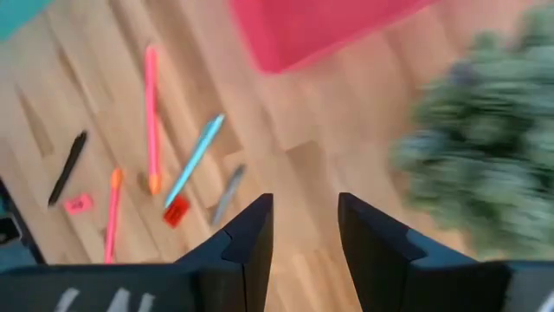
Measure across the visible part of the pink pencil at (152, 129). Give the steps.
True size ≈ 18.1 cm
Edges: (150, 46), (154, 194)
Size in pixels = √((154 - 150)² + (194 - 46)²) = 148 px
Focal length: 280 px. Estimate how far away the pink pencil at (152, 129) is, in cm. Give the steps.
Depth = focal length · true size / size in pixels = 280 · 18.1 / 148 = 34.2 cm
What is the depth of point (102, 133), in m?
0.367
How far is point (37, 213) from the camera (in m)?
0.432
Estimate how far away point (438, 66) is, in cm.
25.2
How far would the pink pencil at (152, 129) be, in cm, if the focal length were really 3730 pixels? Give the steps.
Depth = focal length · true size / size in pixels = 3730 · 18.1 / 148 = 456.2 cm
